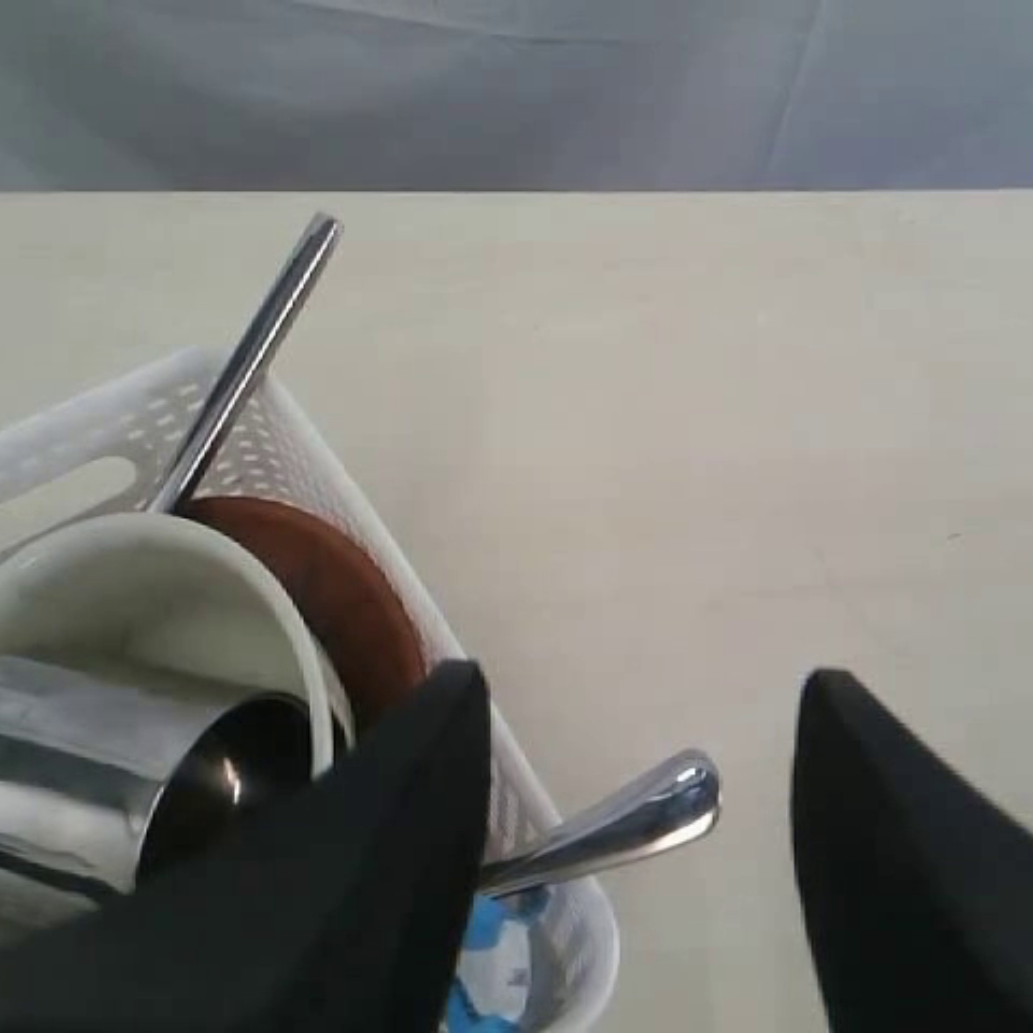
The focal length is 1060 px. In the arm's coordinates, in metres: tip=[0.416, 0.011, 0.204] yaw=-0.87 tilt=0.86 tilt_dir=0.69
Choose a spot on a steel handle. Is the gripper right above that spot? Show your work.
Steel handle: at (620, 823)
Going straight down, the gripper lands at: (603, 909)
Offset right in the picture ≈ 0.002 m
Offset up in the picture ≈ 0.014 m
Picture right, in the arm's axes = (cos(yaw), sin(yaw)) = (cos(-0.87), sin(-0.87)) = (0.645, -0.764)
Picture up, in the arm's axes = (-sin(yaw), cos(yaw)) = (0.764, 0.645)
Move = offset right * picture right + offset up * picture up = 0.002 * (0.645, -0.764) + 0.014 * (0.764, 0.645) = (0.012, 0.008) m
Target = tip + move = (0.416, 0.011) + (0.012, 0.008) = (0.428, 0.019) m
Length of the move = sqrt(0.012^2 + 0.008^2) = 0.014 m
Lined up (within 0.02 m)? 0.014 < 0.02, so yes
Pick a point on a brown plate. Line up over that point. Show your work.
Brown plate: at (330, 605)
Going straight down, the gripper lands at: (603, 909)
Offset right in the picture ≈ -0.076 m
Offset up in the picture ≈ 0.079 m
Picture right, in the arm's axes = (cos(yaw), sin(yaw)) = (cos(-0.87), sin(-0.87)) = (0.645, -0.764)
Picture up, in the arm's axes = (-sin(yaw), cos(yaw)) = (0.764, 0.645)
Move = offset right * picture right + offset up * picture up = -0.076 * (0.645, -0.764) + 0.079 * (0.764, 0.645) = (0.011, 0.109) m
Target = tip + move = (0.416, 0.011) + (0.011, 0.109) = (0.427, 0.120) m
Length of the move = sqrt(0.011^2 + 0.109^2) = 0.110 m
Already lined up (within 0.02 m)? 0.110 >= 0.02, so no
